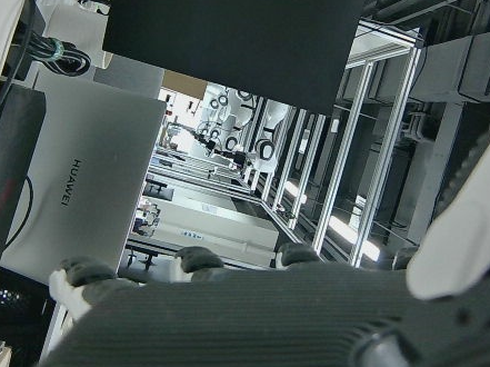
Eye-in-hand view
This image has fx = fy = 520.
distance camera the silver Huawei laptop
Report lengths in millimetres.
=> 756mm
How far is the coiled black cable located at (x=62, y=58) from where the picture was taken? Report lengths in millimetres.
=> 592mm
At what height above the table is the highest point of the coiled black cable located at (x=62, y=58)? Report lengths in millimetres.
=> 24mm
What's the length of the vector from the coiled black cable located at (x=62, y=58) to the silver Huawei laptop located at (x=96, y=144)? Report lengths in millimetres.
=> 195mm
